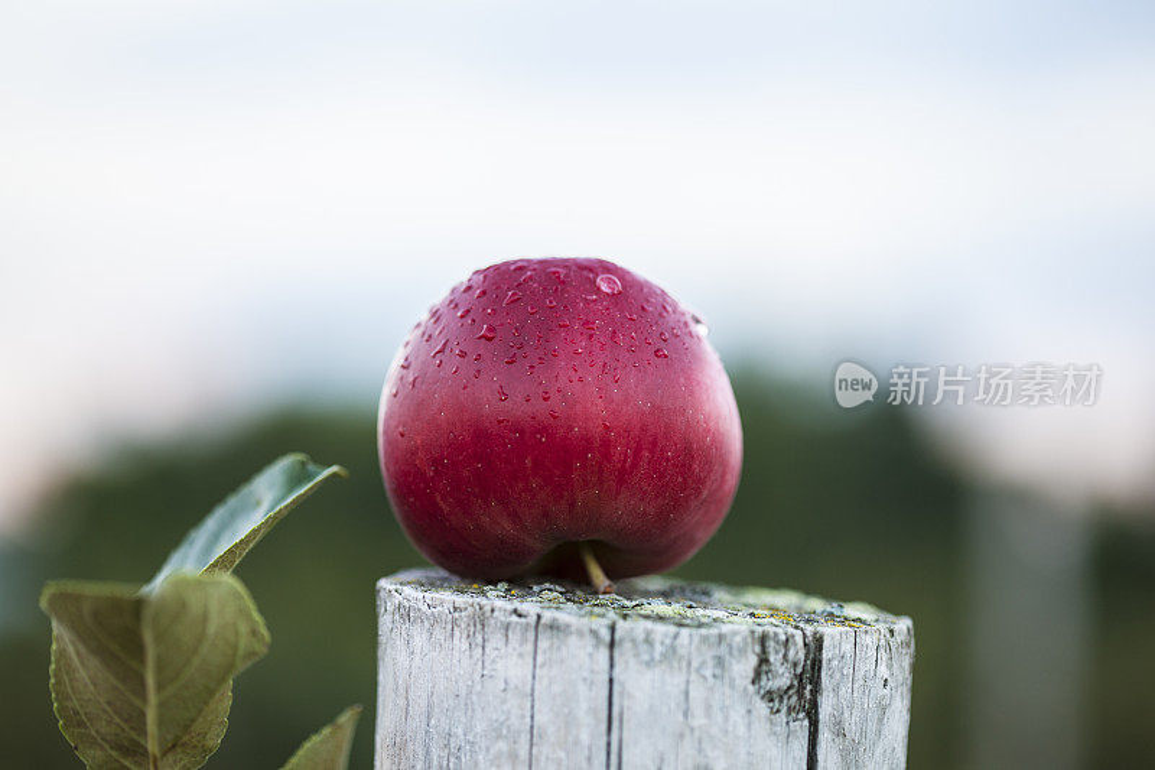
Where along the depth axis is the red apple at x=558, y=426, counting from the camera? 32.5 centimetres
Camera distance of the spot at x=550, y=509? 33.4 centimetres
How much is the distance from the spot at x=598, y=522 to the red apple at x=558, y=426? 2.7 centimetres
Calculate the distance from the green leaf at x=150, y=668 to the spot at x=481, y=643. 6.2 centimetres
distance camera the green leaf at x=150, y=668 28.6 centimetres
How far from the camera would you say the spot at x=598, y=522 is? 33.9 centimetres
